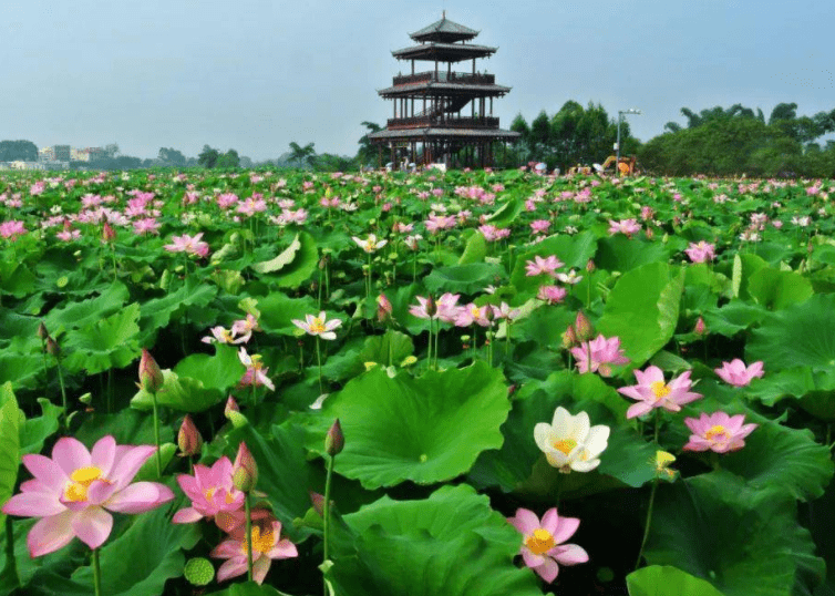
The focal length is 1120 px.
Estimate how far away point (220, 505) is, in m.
2.380
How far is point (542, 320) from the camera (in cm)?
435.7
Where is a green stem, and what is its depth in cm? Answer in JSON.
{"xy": [650, 500], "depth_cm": 262.2}
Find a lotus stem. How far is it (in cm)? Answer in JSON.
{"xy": [248, 534], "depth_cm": 232.3}
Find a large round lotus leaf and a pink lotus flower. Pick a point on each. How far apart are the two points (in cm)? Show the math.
Large round lotus leaf: at (416, 423), depth ≈ 307.9 cm
Pink lotus flower: at (260, 551), depth ≈ 244.9 cm
Difference in the image plane ≈ 40.0 cm
Depth difference = 307.9 - 244.9 = 63.0 cm
Straight-line distance = sqrt(difference in the image plane^2 + depth difference^2) = sqrt(40.0^2 + 63.0^2) = 74.6 cm
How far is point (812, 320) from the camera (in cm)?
403.0
